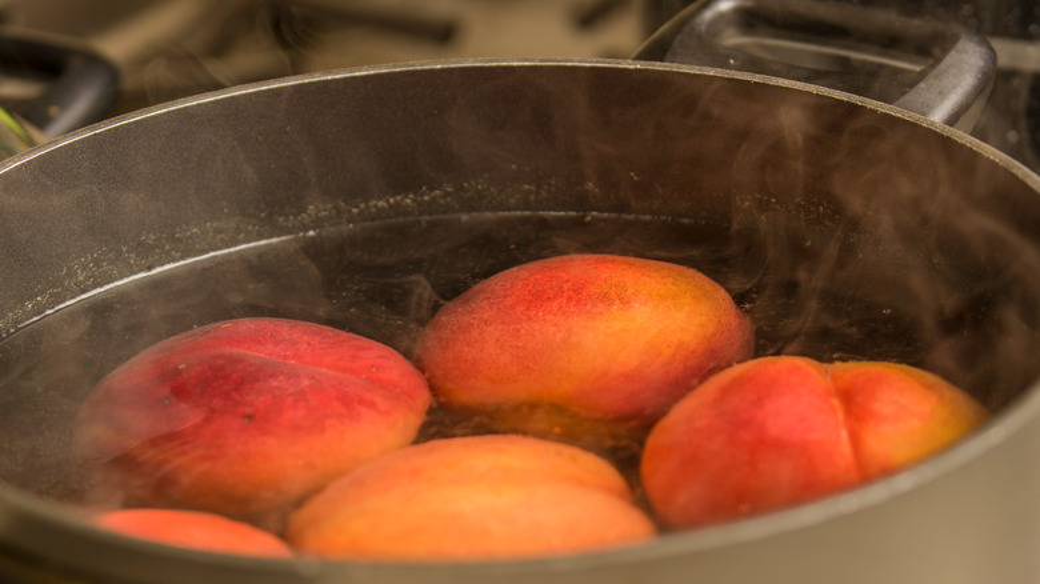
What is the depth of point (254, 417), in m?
0.513
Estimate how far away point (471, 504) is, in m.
0.480
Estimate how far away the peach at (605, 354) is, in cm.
53.0
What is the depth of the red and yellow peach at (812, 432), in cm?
48.9
